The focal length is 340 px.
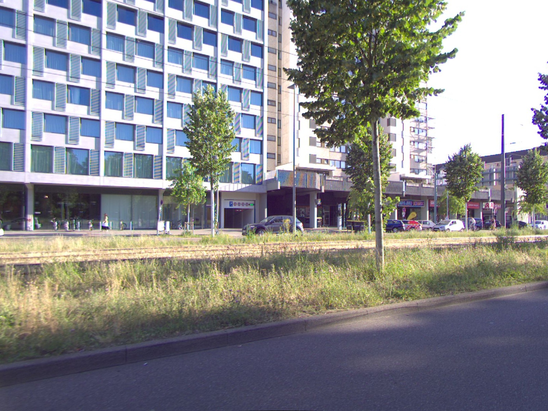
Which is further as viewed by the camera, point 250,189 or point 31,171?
point 250,189

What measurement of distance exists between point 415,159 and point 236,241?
67141 millimetres

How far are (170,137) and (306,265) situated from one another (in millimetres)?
32194

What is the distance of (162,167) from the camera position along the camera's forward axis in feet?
116

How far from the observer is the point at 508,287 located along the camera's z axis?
20.3 ft

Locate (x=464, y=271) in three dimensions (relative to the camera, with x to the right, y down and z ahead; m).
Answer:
(4.08, 1.36, 7.12)

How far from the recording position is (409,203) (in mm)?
52912

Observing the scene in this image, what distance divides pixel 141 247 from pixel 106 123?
2527 cm

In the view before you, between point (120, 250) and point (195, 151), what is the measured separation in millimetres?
5798

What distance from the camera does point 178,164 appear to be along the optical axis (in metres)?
36.6

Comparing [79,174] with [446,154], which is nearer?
[446,154]

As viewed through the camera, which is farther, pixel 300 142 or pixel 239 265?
pixel 300 142

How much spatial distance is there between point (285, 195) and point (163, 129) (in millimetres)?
21260

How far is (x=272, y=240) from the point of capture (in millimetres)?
16202

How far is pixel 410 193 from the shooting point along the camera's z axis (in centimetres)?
5686

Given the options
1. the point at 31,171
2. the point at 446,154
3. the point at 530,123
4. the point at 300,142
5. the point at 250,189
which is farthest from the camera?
the point at 300,142

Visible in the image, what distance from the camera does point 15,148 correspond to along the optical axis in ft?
98.5

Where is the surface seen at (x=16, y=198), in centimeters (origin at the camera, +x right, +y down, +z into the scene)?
(-5195, -127, 6940)

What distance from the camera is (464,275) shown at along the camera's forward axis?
21.6 feet

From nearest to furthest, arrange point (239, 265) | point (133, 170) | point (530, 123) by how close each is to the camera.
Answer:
1. point (239, 265)
2. point (530, 123)
3. point (133, 170)

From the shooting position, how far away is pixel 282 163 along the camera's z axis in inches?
2047

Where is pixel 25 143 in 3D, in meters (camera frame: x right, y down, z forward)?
(-21.77, -5.21, 30.19)

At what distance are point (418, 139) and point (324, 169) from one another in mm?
29183
